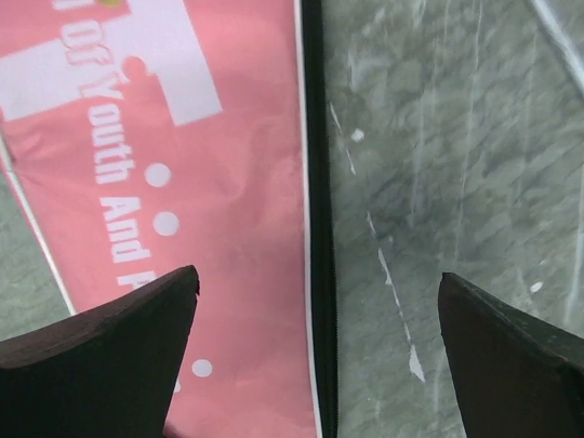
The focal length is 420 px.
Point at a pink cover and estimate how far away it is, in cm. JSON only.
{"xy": [146, 91], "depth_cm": 20.2}
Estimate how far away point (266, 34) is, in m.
0.204
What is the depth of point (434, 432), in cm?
26.1
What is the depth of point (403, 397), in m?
0.256
